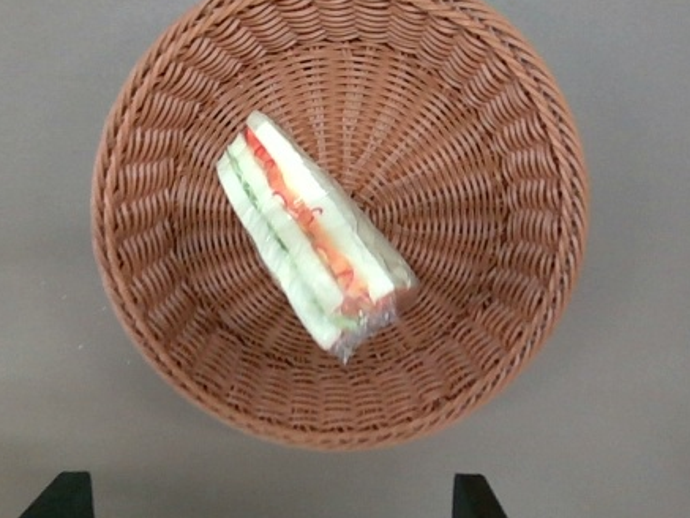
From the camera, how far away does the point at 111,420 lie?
1.479 feet

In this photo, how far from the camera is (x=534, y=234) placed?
0.385 meters

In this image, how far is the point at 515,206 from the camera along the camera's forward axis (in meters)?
0.397

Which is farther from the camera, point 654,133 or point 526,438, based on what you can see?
point 526,438

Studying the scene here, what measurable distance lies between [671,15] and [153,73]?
31.4 cm

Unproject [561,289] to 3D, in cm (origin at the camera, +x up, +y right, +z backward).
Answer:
(-1.9, 12.9, -37.1)

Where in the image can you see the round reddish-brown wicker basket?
[510, 122]

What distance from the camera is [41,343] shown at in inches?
17.11

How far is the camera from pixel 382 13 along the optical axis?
13.73 inches

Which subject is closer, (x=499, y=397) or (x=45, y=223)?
(x=45, y=223)

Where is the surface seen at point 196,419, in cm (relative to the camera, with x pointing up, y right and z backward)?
(-12.1, -11.2, -45.2)

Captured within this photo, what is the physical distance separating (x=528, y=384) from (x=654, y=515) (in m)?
0.158

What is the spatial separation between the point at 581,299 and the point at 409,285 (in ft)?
0.558

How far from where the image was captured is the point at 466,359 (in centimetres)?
40.5

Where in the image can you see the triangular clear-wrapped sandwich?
[311, 245]

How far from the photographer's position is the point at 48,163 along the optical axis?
0.403 metres

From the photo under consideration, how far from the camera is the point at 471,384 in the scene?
394 millimetres

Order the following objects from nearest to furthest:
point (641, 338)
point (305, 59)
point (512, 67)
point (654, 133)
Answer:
1. point (512, 67)
2. point (305, 59)
3. point (654, 133)
4. point (641, 338)

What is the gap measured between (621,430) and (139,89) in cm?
40.9
